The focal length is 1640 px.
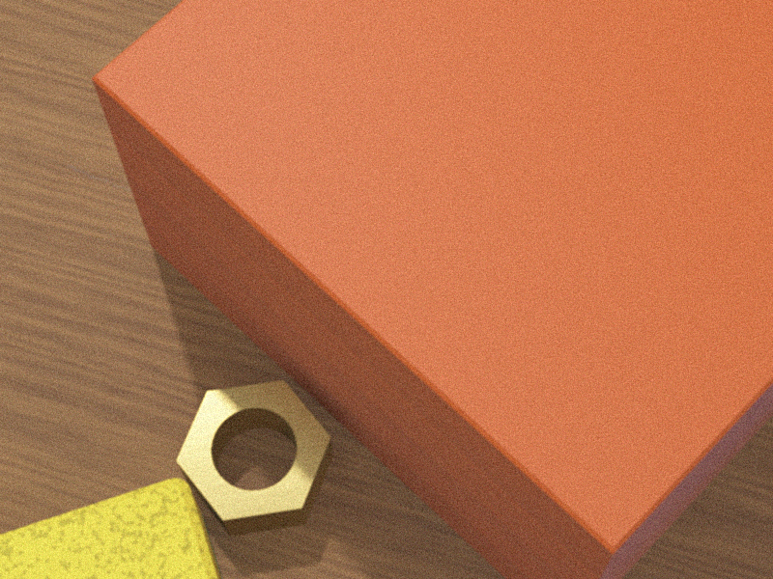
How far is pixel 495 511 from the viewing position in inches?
13.89

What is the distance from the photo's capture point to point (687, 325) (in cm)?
32.2

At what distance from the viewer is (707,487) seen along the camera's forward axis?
403 millimetres

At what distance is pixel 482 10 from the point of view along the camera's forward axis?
0.35 metres

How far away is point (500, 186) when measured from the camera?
0.33 meters

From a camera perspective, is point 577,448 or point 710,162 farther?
point 710,162

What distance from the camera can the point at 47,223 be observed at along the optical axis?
16.97 inches

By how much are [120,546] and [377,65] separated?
0.12m

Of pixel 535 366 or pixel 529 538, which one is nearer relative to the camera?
pixel 535 366

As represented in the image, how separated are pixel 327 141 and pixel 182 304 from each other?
0.328 feet

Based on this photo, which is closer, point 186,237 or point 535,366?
point 535,366

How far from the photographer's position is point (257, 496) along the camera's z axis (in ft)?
1.27

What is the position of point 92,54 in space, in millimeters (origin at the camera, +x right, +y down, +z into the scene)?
(-81, -65, 450)

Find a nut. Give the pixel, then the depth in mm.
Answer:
(241,417), 399 mm

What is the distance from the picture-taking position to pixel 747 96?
0.34m

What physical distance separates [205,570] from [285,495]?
0.03 meters

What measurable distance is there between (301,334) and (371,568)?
65 millimetres

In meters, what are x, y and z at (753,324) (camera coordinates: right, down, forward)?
(0.072, 0.007, 0.322)
